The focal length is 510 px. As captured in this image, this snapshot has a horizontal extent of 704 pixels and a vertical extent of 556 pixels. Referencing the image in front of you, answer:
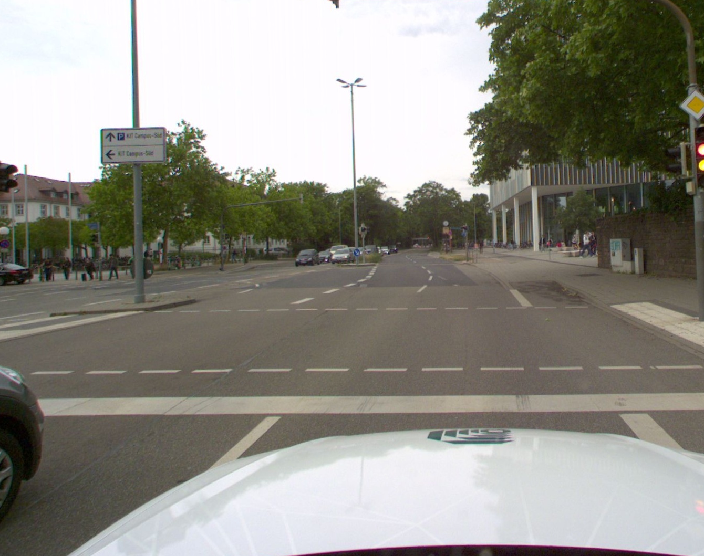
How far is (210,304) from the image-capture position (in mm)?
15196

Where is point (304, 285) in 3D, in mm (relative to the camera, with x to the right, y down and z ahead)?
(-1663, 274, 21086)

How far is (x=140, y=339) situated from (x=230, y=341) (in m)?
1.68

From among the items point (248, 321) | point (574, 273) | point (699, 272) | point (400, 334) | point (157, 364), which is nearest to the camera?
point (157, 364)

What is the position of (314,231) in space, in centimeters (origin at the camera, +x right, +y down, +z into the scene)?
(-479, -675, 7600)

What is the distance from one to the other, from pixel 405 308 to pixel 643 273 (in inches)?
414

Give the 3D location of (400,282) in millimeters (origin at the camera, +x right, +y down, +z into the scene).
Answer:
(2099, 159, 21316)

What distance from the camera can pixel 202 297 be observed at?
17.4m

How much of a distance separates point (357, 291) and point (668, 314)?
10.1 m

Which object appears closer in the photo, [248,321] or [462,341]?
[462,341]

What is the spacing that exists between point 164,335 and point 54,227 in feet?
202

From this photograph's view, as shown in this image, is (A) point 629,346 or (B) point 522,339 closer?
(A) point 629,346

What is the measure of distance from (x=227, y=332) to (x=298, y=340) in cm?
178

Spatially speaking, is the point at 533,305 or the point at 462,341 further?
the point at 533,305

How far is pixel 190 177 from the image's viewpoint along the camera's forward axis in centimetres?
4472

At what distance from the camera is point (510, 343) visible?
289 inches

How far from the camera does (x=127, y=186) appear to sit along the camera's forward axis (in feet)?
148

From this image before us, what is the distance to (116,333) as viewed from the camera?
10.3m

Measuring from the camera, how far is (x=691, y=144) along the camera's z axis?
20890mm

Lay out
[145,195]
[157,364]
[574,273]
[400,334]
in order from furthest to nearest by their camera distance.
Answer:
[145,195] > [574,273] > [400,334] > [157,364]

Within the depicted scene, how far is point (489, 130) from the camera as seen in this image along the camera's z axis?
17558mm

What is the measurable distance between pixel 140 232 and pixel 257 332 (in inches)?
1453

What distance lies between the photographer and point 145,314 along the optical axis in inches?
513
